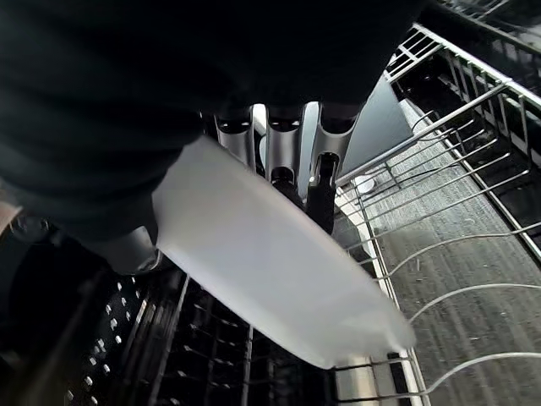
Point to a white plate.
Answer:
(270, 253)

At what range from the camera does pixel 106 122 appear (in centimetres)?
4.7

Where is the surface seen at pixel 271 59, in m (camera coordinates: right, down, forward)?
(0.003, -0.033, 0.056)

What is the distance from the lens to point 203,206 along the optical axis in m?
0.08

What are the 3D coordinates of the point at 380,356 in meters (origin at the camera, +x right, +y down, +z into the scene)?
(0.054, 0.061, 0.116)

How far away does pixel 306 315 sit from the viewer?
0.10m

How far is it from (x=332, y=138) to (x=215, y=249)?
81 mm

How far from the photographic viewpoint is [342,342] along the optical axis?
0.11m

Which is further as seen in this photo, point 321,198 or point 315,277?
point 321,198

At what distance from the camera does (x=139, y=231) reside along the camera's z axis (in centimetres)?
7.8

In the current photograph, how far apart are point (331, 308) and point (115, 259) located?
0.08m

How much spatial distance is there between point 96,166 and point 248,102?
0.04 meters

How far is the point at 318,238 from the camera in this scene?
0.09 metres

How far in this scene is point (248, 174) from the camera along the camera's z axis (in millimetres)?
84

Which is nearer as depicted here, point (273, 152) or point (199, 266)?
point (199, 266)

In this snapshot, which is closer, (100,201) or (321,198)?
(100,201)

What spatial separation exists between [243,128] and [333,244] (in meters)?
0.07

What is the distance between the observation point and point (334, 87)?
0.07 metres
